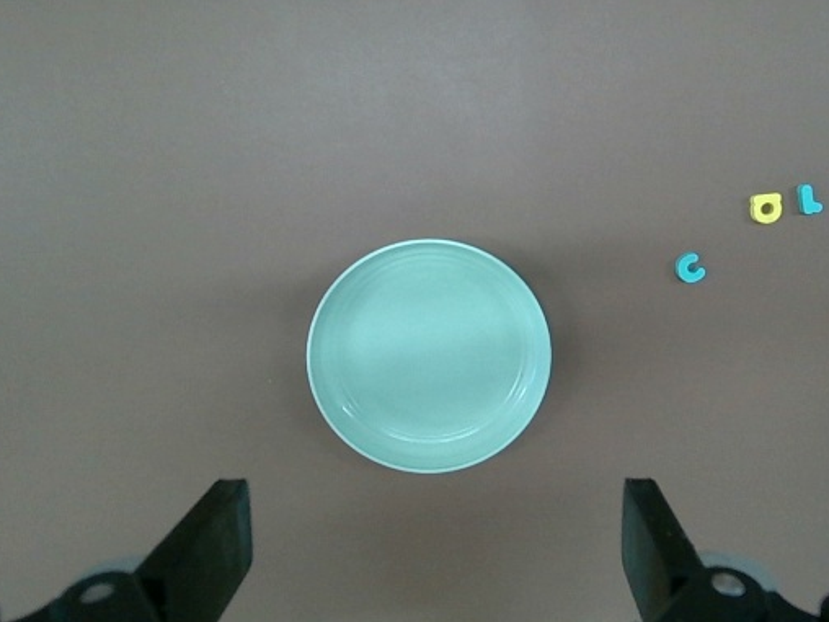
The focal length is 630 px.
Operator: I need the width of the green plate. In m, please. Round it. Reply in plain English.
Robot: The real-world width of the green plate is close to 0.20 meters.
